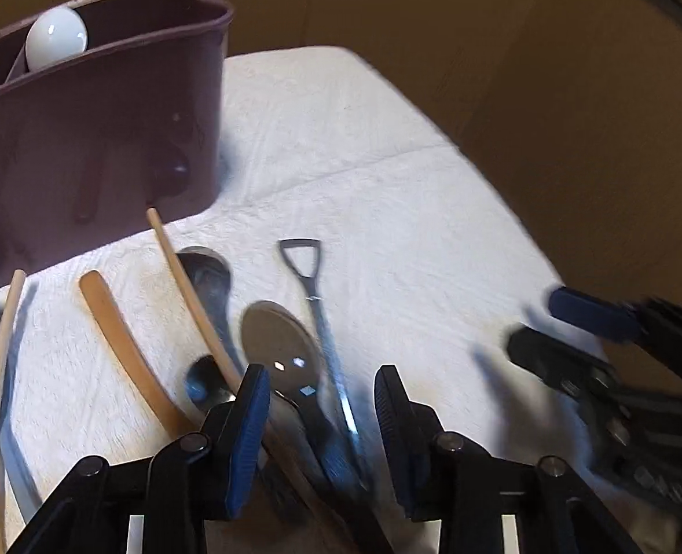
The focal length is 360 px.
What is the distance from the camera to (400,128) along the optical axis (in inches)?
10.08

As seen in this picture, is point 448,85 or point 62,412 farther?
point 448,85

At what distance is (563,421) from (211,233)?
228 mm

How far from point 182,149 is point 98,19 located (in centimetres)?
9.0

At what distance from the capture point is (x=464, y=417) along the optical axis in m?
0.16

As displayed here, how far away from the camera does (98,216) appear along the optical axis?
136 mm

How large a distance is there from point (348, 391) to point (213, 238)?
10.0cm

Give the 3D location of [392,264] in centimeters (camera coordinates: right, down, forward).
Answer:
(2.8, -0.7, 19.2)

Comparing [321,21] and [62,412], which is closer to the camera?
[62,412]

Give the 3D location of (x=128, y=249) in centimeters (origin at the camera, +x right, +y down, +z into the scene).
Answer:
(-10.7, -1.4, 15.7)

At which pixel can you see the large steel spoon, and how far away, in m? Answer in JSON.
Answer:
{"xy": [281, 347], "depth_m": 0.154}

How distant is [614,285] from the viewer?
49.1 centimetres

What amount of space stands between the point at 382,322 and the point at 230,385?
7.9cm

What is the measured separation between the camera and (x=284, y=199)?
0.20m

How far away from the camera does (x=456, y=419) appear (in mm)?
158

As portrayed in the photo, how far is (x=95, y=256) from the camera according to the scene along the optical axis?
15.0 centimetres

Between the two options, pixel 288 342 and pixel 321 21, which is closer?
pixel 288 342

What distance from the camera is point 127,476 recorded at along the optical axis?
0.06 m
